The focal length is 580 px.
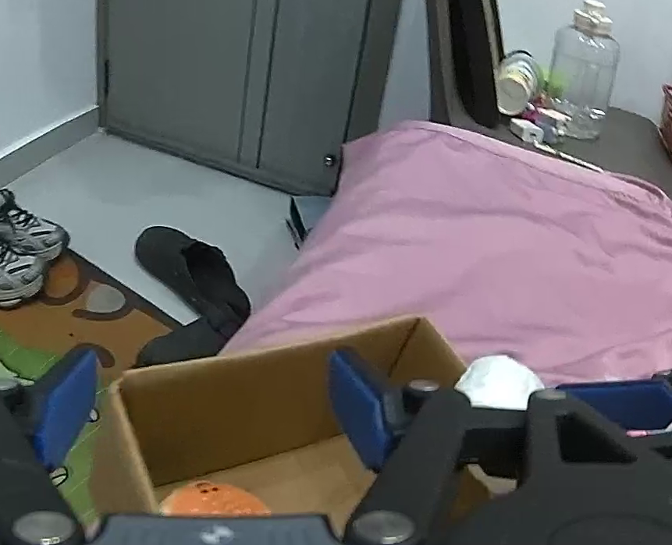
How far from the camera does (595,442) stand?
0.09m

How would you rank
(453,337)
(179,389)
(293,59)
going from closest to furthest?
(179,389)
(453,337)
(293,59)

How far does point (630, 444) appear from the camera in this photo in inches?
3.33

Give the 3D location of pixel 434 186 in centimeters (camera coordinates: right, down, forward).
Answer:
(10.2, -8.5, 58.4)

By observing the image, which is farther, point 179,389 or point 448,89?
point 448,89

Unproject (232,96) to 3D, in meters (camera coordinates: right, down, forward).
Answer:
(-0.248, -0.437, 1.381)

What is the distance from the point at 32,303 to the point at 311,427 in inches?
33.83

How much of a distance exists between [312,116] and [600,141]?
68.6cm

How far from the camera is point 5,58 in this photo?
110.1 cm

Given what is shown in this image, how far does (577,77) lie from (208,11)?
870 millimetres

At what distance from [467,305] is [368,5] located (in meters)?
0.92

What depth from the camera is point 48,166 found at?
53.07 inches

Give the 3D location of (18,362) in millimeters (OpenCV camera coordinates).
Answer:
(-520, 162, 859)

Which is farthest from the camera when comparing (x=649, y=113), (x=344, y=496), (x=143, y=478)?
(x=649, y=113)

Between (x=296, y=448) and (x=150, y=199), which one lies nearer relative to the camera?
(x=296, y=448)

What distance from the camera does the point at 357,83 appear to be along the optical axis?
1.26 metres

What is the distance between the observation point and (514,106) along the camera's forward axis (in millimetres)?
884

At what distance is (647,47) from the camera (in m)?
1.02

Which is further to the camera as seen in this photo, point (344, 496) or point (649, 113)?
point (649, 113)

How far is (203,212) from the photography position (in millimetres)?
1327

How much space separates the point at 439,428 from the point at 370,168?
21.64 inches

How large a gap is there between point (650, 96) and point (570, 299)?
2.745 feet

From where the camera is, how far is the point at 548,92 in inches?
37.10
